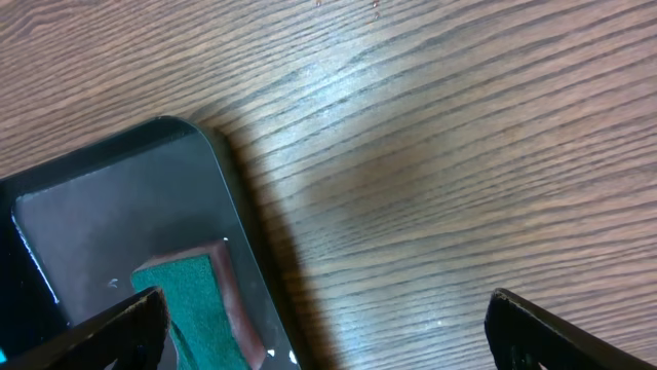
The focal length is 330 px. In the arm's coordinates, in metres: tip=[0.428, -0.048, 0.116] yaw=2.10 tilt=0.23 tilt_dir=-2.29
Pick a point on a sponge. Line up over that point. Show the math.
Sponge: pixel (218, 343)
Where the gripper would land: (340, 199)
Offset right in the image ≈ -0.076 m
Offset up in the image ≈ -0.088 m
Image right, in the arm's axes = (cos(yaw), sin(yaw)) = (cos(2.10), sin(2.10)) = (-0.505, 0.863)
Image up, in the arm's axes = (-sin(yaw), cos(yaw)) = (-0.863, -0.505)
Move = offset right × image right + offset up × image up = -0.076 × (-0.505, 0.863) + (-0.088) × (-0.863, -0.505) = (0.114, -0.021) m
Target = tip + move = (0.428, -0.048) + (0.114, -0.021) = (0.542, -0.069) m
Length of the move = √(0.114² + (-0.021)²) = 0.116 m
Lined up before moving (within 0.02 m)? 0.116 ≥ 0.02, so no
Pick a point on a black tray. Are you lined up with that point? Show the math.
Black tray: pixel (140, 196)
Where the gripper would land: (340, 199)
Offset right in the image ≈ -0.136 m
Offset up in the image ≈ -0.001 m
Image right, in the arm's axes = (cos(yaw), sin(yaw)) = (cos(2.10), sin(2.10)) = (-0.505, 0.863)
Image up, in the arm's axes = (-sin(yaw), cos(yaw)) = (-0.863, -0.505)
Move = offset right × image right + offset up × image up = -0.136 × (-0.505, 0.863) + (-0.001) × (-0.863, -0.505) = (0.070, -0.117) m
Target = tip + move = (0.428, -0.048) + (0.070, -0.117) = (0.498, -0.165) m
Length of the move = √(0.070² + (-0.117)²) = 0.136 m
Lined up (within 0.02 m)? 0.136 ≥ 0.02, so no
